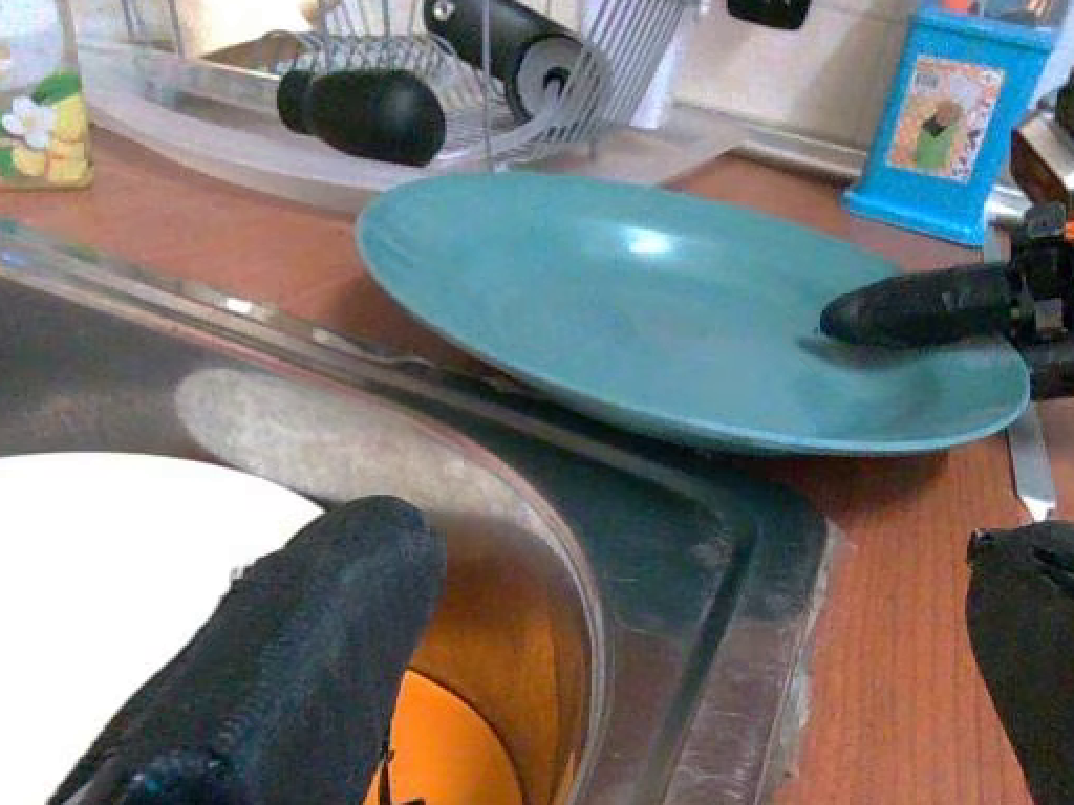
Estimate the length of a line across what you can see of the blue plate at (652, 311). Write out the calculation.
True size: about 22.7 cm
Edges: (356, 237), (1024, 404)
Size in pixels = sqrt((1024 - 356)^2 + (404 - 237)^2) = 689 px
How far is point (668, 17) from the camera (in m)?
0.599
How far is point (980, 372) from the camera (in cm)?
31.1
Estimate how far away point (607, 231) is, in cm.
38.6
